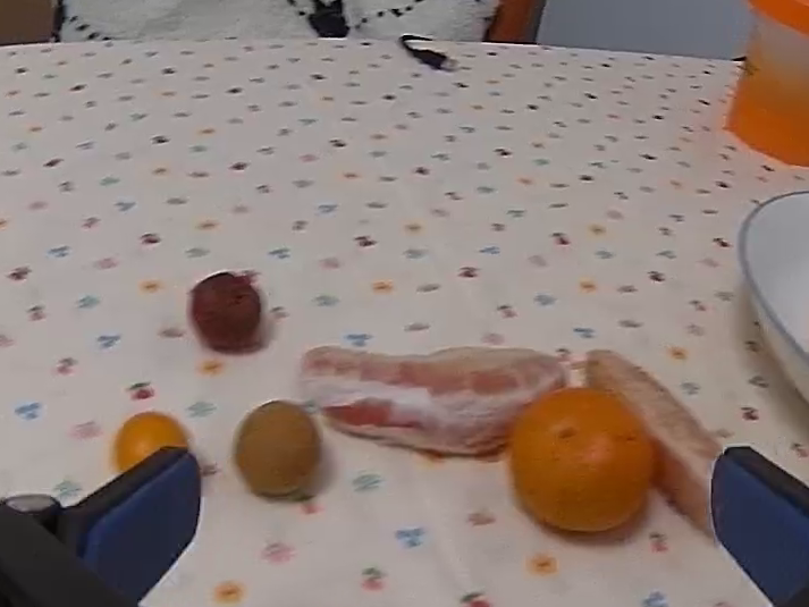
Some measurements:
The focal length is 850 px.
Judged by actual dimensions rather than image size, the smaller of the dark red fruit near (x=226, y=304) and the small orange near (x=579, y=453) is the dark red fruit.
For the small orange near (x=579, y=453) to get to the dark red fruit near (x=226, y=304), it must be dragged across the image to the left.
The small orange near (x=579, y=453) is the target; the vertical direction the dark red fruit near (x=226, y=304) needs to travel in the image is down.
